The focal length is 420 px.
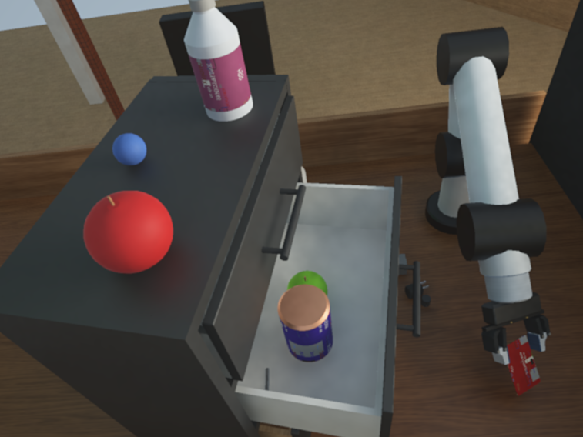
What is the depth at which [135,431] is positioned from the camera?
691 millimetres

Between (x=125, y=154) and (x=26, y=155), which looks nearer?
(x=125, y=154)

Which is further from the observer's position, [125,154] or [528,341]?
[528,341]

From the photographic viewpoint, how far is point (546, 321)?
0.71 meters

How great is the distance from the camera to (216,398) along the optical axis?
1.534 feet

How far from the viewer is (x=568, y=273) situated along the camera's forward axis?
89.6 cm

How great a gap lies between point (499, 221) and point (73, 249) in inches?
23.60

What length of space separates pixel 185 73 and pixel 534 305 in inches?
92.05

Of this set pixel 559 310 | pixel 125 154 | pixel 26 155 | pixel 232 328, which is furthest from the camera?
pixel 26 155

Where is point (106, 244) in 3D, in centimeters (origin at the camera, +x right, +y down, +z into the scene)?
(-16.1, 2.2, 36.6)

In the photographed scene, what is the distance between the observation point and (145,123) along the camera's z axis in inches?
23.65

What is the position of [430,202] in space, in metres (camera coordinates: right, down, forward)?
(0.340, -0.039, 1.030)

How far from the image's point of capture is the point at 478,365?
0.79 metres

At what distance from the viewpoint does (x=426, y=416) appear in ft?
2.43

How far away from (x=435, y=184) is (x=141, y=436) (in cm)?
88.4

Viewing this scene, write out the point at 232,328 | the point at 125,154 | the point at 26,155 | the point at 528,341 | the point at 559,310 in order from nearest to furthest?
the point at 232,328, the point at 125,154, the point at 528,341, the point at 559,310, the point at 26,155

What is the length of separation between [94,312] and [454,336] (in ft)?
2.25

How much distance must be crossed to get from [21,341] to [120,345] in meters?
0.14

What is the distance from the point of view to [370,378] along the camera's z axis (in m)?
0.62

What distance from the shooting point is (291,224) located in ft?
1.79

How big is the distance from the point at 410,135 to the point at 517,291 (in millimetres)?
633

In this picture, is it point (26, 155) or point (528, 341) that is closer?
point (528, 341)

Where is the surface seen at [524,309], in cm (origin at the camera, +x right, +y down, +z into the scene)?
(38.5, 15.0, 69.9)
